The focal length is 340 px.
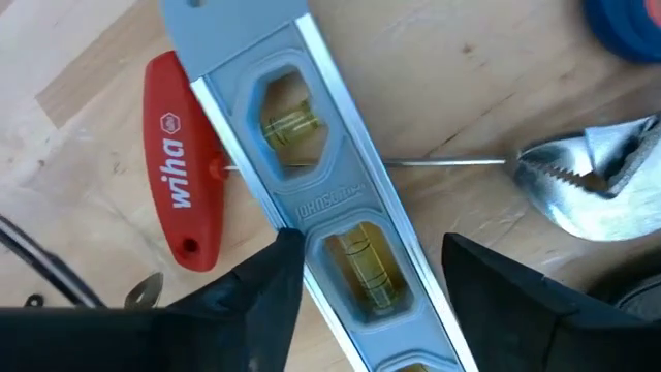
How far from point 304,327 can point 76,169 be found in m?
0.102

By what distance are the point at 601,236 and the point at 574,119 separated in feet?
0.111

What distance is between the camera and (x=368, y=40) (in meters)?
0.094

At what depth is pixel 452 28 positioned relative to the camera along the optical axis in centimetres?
9.0

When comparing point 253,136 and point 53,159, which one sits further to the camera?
point 53,159

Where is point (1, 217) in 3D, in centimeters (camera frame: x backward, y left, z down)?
(-13.6, 13.6, 1.2)

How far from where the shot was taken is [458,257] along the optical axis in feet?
0.301

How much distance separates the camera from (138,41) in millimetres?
106

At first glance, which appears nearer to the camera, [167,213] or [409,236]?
[409,236]

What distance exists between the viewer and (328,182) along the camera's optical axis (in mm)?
90

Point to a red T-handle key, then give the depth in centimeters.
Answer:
(182, 196), 10.6 centimeters

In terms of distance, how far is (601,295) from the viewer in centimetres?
10.1

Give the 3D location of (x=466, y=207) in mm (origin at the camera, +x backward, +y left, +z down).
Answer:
(-102, -40, 5)

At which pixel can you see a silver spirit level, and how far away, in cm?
(309, 164), 9.7 cm

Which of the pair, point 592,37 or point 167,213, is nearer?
point 592,37

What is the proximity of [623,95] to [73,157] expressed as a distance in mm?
175

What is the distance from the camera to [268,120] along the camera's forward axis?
0.316 ft

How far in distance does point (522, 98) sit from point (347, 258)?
66 mm

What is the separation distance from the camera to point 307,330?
0.123 meters
